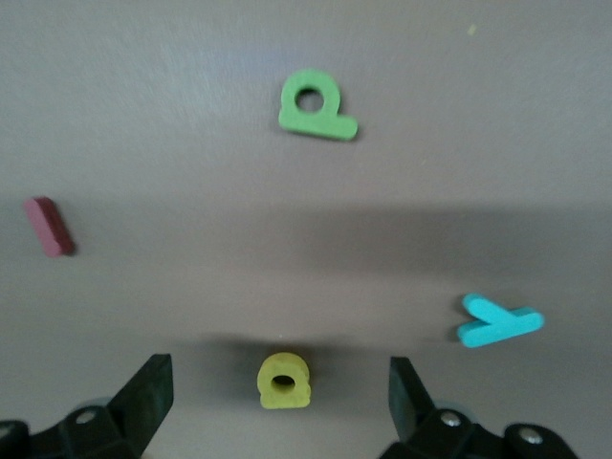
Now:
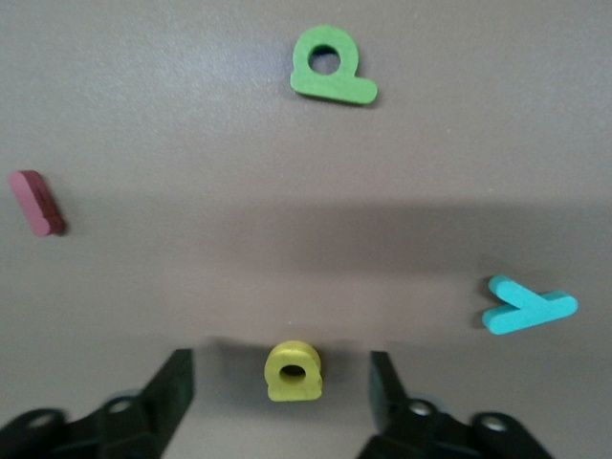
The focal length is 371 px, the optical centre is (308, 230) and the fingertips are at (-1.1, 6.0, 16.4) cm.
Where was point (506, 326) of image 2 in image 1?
[478, 340]
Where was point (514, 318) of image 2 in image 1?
[486, 333]
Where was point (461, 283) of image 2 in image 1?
[438, 300]
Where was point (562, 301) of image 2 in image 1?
[530, 317]
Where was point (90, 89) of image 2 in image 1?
[97, 123]
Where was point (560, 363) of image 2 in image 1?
[530, 373]
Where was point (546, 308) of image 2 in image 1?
[515, 323]
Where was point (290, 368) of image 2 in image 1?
[281, 378]
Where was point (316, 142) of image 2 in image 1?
[303, 172]
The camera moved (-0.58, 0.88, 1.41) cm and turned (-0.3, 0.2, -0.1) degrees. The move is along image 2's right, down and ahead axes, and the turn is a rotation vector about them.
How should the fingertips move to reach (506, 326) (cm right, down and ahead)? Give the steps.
Match in image 1: (478, 340)
Lens distortion: small
Without the rotation = (478, 340) rotated by (0.3, -0.2, 0.1) degrees = (476, 338)
Shift in x = 476 - 506 = -30 px
Pixels from centre = 476 - 308 = 168 px
Depth = (focal length × move right - pixels from centre × move ahead) / shift = (371 × (-0.58) - 168 × 1.41) / (-30) = (-215.18 - 236.88) / (-30) = -452.06 / (-30) = 15.1 cm
Right of the camera = (x - centre x) × depth / focal length = (506 - 308) × 15.1 / 371 = 8.1 cm
Down from the camera = (y - centre y) × depth / focal length = (326 - 230) × 15.1 / 371 = 3.9 cm
From the fingertips = (right, down, depth) - fingertips = (8.1, 3.9, 15.1) - (-1.1, 6.0, 16.4) = (9.2, -2.1, -1.3) cm
If I closed now, would that point be between the fingertips? no
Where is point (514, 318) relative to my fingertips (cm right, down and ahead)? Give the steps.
Match in image 1: (486, 333)
Lens distortion: small
Without the rotation = (486, 333) rotated by (0.3, -0.2, 0.1) degrees = (484, 331)
Shift in x = 484 - 514 = -30 px
Pixels from centre = 484 - 308 = 176 px
Depth = (focal length × move right - pixels from centre × move ahead) / shift = (371 × (-0.58) - 176 × 1.41) / (-30) = (-215.18 - 248.16) / (-30) = -463.34 / (-30) = 15.4 cm
Right of the camera ≈ 8.7 cm
Down from the camera ≈ 3.7 cm
From the fingertips = (right, down, depth) - fingertips = (8.7, 3.7, 15.4) - (-1.1, 6.0, 16.4) = (9.8, -2.3, -1.0) cm
If I closed now, would that point be between the fingertips? no
